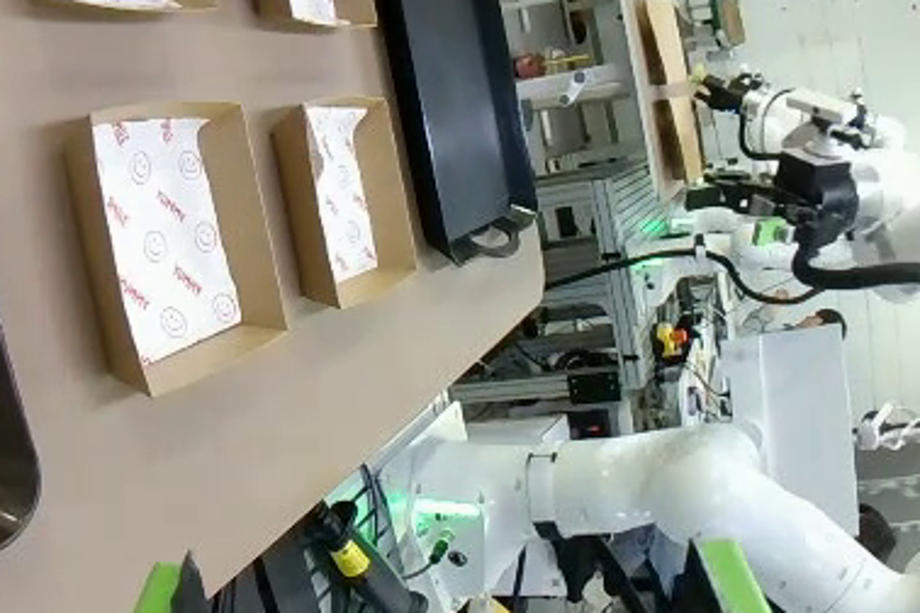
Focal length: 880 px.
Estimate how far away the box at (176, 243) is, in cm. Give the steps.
True size ~ 15.5 cm
Edge pixels: (149, 106), (203, 376)
Size in pixels = sqrt((203 - 149)**2 + (376 - 106)**2) = 275 px
Distance = focal length * true size / size in pixels = 880 * 15.5 / 275 = 49.6 cm
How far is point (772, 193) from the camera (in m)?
0.850
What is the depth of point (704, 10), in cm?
417.0
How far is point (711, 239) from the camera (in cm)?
254.0
